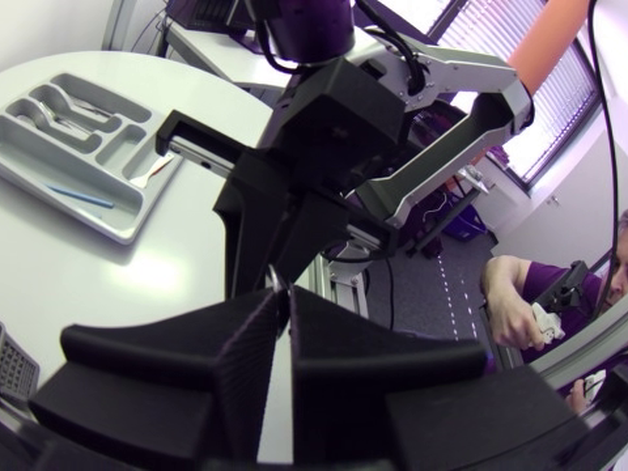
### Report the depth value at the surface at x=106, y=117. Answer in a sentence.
Seen from the camera, the surface at x=106, y=117 lies at a depth of 43.6cm.

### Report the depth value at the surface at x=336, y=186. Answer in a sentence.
Seen from the camera, the surface at x=336, y=186 lies at a depth of 16.7cm.

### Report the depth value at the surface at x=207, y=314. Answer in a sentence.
Seen from the camera, the surface at x=207, y=314 lies at a depth of 7.0cm.

